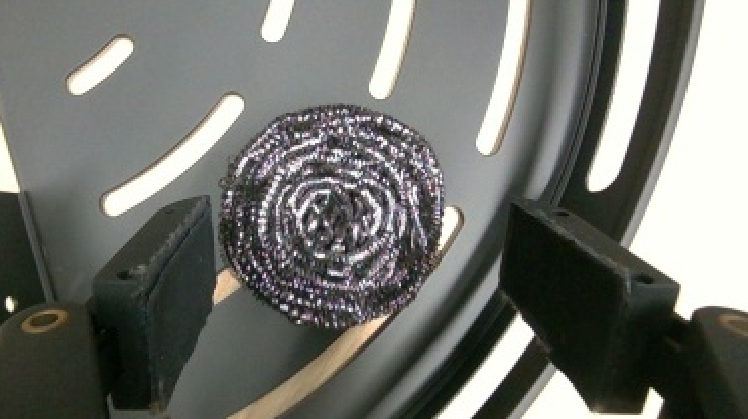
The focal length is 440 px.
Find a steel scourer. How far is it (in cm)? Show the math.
Pixel: (333, 216)
Edges: (330, 105), (330, 329)
Size in pixels = 329 − 105 = 224 px
Physical size ≈ 5.5 cm
Distance from the camera = focal length × physical size ÷ size in pixels = 440 × 5.5 ÷ 224 = 10.8 cm
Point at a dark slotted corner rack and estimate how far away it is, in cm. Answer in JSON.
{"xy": [45, 7], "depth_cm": 14.5}
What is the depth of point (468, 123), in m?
0.15
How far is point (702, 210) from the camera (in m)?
0.15
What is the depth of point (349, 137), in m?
0.11
